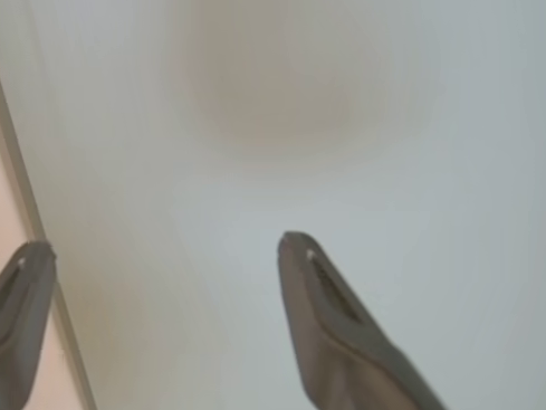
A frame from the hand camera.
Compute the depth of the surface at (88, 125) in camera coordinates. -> Roughly 11.5 inches from the viewpoint.
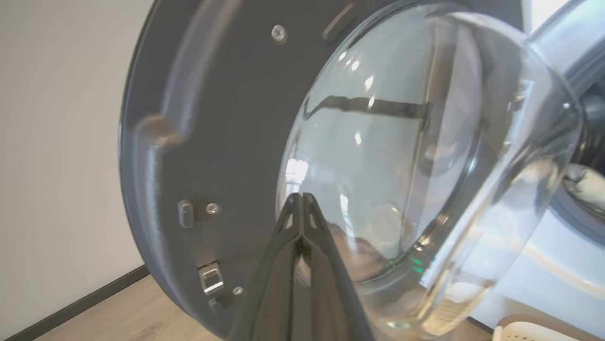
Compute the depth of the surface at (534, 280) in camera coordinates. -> Roughly 16.1 inches from the viewpoint.
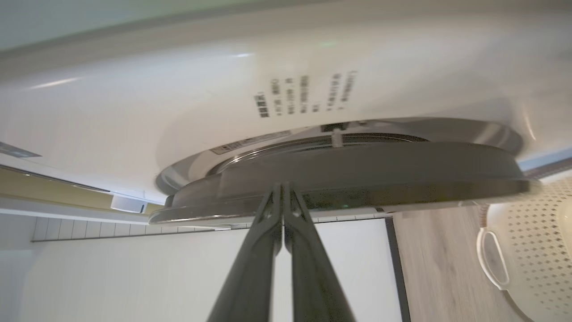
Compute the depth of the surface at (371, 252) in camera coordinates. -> Roughly 30.8 inches from the viewpoint.
